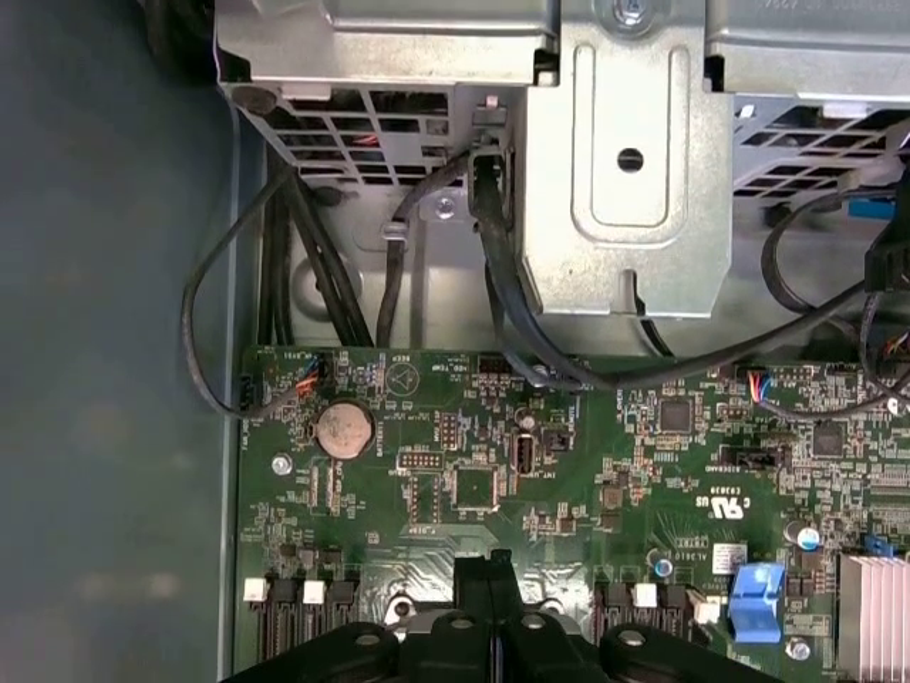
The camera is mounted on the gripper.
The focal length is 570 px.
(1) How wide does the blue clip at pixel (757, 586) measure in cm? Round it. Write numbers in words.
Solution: Two centimetres
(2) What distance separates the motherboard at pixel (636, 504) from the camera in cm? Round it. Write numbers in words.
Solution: Twenty-one centimetres
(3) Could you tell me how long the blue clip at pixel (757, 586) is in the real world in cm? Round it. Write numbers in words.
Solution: Three centimetres
